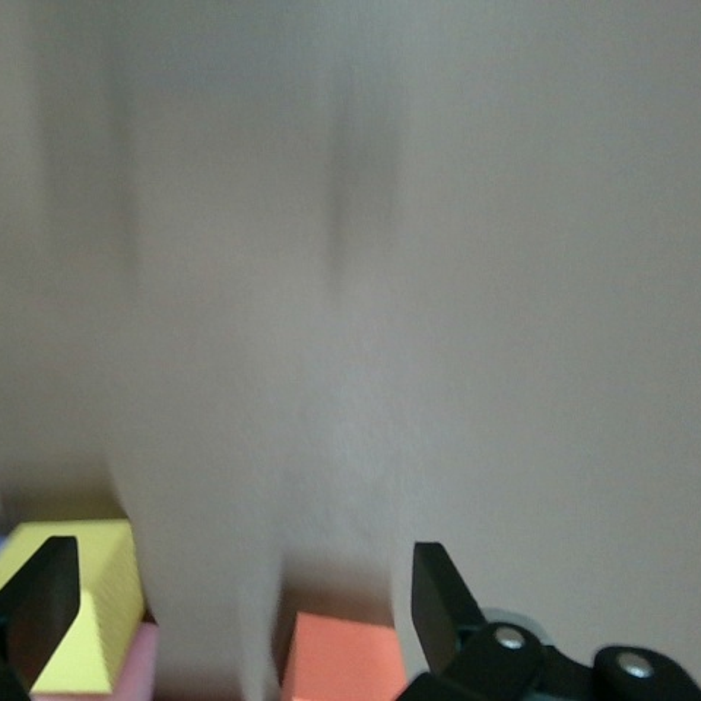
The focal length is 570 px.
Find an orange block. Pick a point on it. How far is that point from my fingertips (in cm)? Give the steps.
Where the fingertips would meet: at (246, 570), depth ≈ 16.4 cm
Orange block: at (343, 660), depth ≈ 30.0 cm
Ahead = object depth − fingertip depth = 30.0 − 16.4 = 13.6 cm
Right of the fingertips ≈ 4.3 cm
Down from the fingertips ≈ 10.0 cm
Total distance = √(ahead² + right² + down²) = √(13.6² + 4.3² + 10.0²) = 17.4 cm
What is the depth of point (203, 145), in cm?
26.0
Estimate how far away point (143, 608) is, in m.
0.33
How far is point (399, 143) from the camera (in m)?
0.26
